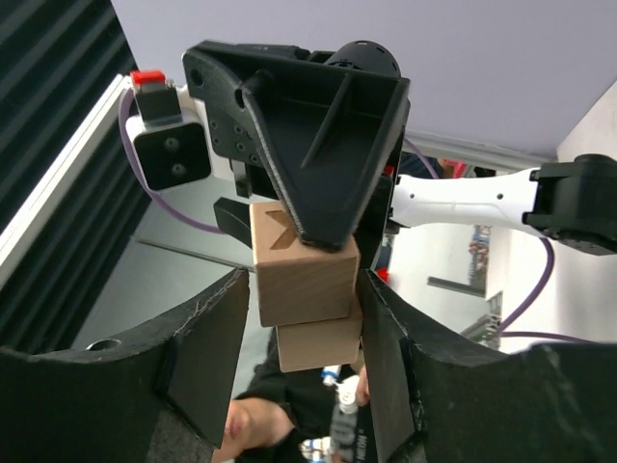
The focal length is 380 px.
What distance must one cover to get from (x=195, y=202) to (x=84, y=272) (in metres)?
0.817

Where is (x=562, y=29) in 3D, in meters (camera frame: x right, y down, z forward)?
(0.350, -0.284, 0.531)

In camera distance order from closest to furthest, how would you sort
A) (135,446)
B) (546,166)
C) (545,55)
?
(135,446), (546,166), (545,55)

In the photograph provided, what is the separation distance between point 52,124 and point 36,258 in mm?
698

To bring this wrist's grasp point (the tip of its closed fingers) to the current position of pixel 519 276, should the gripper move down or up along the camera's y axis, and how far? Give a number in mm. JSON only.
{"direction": "down", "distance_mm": 74}

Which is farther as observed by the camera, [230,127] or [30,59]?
[30,59]

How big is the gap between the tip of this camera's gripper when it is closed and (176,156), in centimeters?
13.2

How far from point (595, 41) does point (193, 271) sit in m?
2.323

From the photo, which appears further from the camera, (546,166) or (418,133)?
(418,133)

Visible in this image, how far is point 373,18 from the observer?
59.4 cm

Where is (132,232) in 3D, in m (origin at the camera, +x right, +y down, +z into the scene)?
(-1.253, 0.025, 2.566)

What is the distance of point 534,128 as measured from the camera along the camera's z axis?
68.1cm

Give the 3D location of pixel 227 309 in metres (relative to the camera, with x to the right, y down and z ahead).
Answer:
(-0.026, 0.024, 0.112)

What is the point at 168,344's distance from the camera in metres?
0.075

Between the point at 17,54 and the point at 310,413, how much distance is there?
2034 millimetres

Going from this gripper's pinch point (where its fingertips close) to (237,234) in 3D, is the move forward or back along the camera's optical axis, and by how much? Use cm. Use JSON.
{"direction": "forward", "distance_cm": 7.8}

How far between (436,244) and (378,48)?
196.6 cm

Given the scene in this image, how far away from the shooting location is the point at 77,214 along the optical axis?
2202 millimetres

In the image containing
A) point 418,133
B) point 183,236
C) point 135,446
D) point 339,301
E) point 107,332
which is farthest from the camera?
point 183,236

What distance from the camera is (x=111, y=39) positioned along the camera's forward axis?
2.158 meters

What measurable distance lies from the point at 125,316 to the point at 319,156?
2.542 metres

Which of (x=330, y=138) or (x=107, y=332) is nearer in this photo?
(x=330, y=138)

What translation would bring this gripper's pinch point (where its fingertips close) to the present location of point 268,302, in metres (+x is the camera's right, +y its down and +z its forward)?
(-0.009, 0.004, -0.033)

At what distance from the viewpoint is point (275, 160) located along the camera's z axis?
129 millimetres

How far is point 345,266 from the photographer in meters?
0.110

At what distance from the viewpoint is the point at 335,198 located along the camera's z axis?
115 millimetres

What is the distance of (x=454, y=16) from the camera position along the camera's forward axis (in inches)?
21.86
